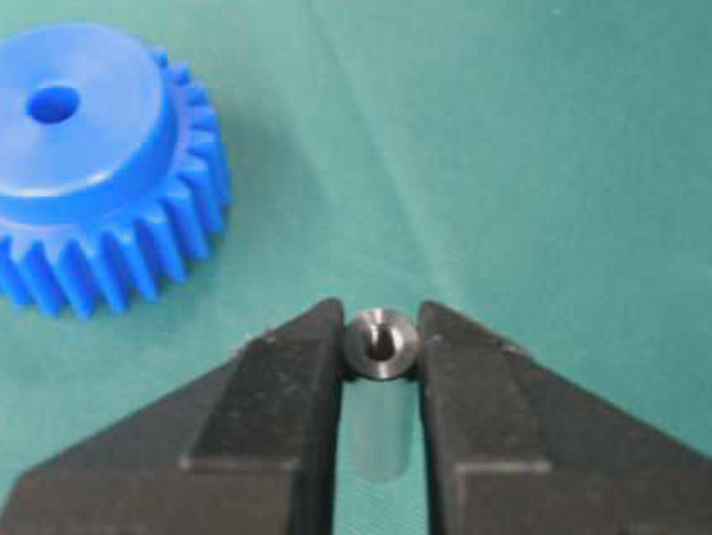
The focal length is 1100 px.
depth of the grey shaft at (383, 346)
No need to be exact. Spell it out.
fourteen centimetres
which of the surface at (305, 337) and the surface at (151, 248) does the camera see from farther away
the surface at (151, 248)
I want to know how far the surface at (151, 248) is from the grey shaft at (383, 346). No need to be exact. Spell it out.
sixteen centimetres
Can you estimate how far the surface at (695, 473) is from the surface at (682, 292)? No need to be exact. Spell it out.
twenty-one centimetres
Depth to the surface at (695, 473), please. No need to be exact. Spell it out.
nine centimetres
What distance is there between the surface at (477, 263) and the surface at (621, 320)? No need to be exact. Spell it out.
four centimetres
